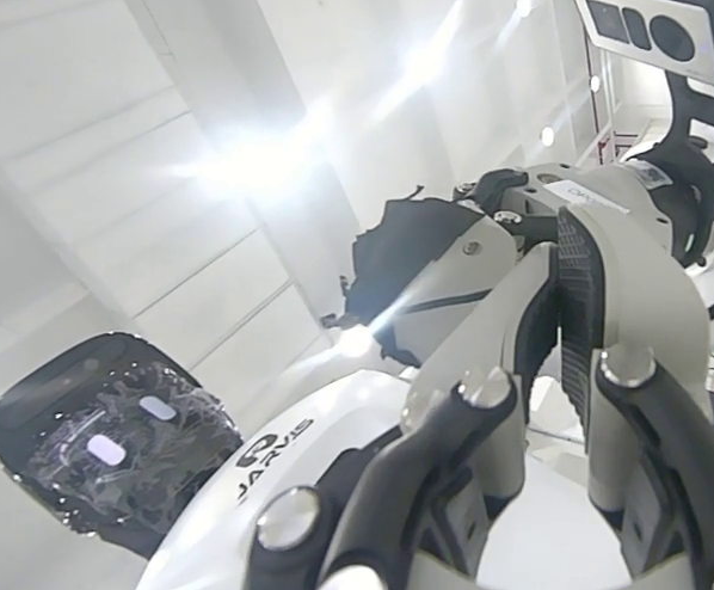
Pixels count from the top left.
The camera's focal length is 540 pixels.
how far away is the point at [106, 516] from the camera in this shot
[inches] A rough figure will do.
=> approx. 25 in
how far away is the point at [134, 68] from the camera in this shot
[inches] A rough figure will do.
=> approx. 173 in
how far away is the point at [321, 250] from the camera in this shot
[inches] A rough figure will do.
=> approx. 224 in
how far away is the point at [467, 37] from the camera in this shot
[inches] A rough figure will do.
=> approx. 234 in
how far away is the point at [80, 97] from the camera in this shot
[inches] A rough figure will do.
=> approx. 170 in
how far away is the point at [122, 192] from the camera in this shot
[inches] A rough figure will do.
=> approx. 180 in
